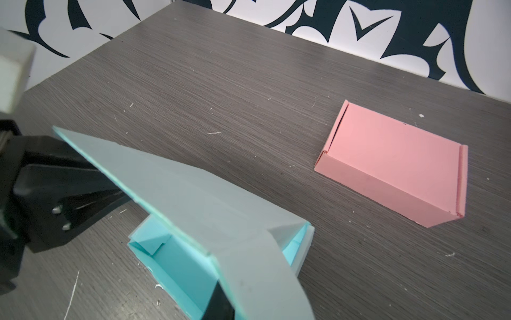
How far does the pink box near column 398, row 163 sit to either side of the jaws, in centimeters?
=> Probably 18.5 cm right.
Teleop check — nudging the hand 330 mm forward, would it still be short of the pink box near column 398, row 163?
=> nope
